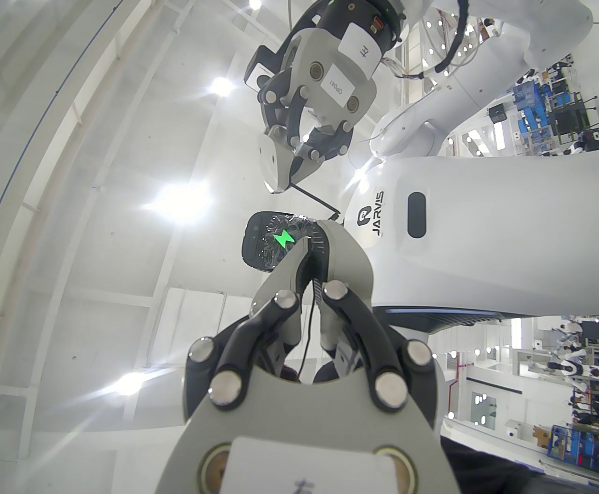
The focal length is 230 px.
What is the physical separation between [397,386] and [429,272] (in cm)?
27.3

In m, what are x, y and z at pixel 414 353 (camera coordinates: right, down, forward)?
(0.033, 0.037, 0.069)

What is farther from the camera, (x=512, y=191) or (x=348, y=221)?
(x=348, y=221)

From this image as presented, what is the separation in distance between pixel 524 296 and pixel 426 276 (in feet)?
0.363

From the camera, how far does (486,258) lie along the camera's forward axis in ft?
0.898

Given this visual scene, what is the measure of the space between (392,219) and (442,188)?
0.267 feet

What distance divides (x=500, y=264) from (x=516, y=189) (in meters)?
0.101

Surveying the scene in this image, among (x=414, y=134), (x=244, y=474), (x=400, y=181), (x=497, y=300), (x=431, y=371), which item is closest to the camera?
(x=244, y=474)

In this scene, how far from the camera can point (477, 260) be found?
0.908 feet

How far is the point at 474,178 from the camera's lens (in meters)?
0.307

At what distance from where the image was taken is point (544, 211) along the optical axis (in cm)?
25.5

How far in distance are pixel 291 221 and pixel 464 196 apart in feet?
1.106

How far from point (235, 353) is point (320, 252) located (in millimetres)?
60

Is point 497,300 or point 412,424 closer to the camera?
point 412,424

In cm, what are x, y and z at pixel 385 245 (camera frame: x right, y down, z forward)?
(11.2, 1.4, 32.2)

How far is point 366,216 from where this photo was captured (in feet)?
1.174

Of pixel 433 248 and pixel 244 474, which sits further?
pixel 433 248

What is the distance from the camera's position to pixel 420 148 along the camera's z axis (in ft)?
1.514

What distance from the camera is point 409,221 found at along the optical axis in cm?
31.6

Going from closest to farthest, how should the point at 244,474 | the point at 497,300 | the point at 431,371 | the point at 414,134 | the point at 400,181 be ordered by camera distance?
1. the point at 244,474
2. the point at 431,371
3. the point at 497,300
4. the point at 400,181
5. the point at 414,134

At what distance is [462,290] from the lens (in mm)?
281

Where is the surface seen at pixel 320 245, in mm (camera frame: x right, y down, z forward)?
(7, 5, 113)

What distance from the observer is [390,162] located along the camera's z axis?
38.3 cm
